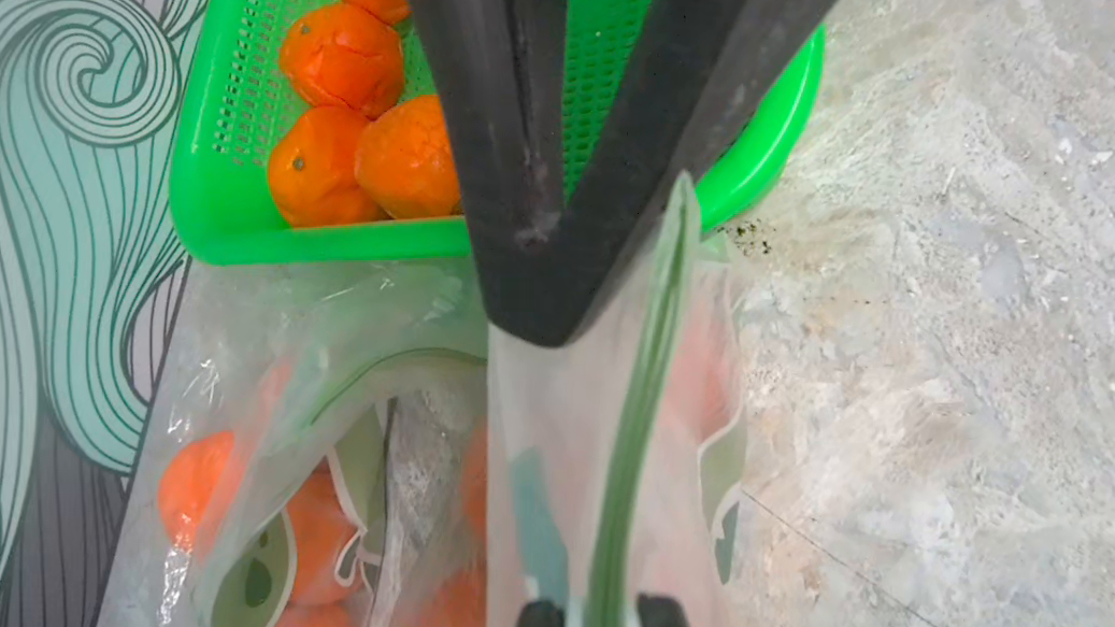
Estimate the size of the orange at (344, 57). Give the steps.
Actual size ≈ 5.9 cm
Edges: (332, 106), (358, 7)
Size in the image = √((358 - 332)² + (106 - 7)²) = 102 px
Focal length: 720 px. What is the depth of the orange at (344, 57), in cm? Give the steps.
Depth = focal length × actual size / size in the image = 720 × 5.9 / 102 = 41.6 cm
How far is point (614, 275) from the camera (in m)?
0.100
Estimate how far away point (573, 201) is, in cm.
9.7
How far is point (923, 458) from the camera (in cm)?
27.9
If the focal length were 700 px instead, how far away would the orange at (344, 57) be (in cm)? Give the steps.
Depth = focal length × actual size / size in the image = 700 × 5.9 / 102 = 40.5 cm
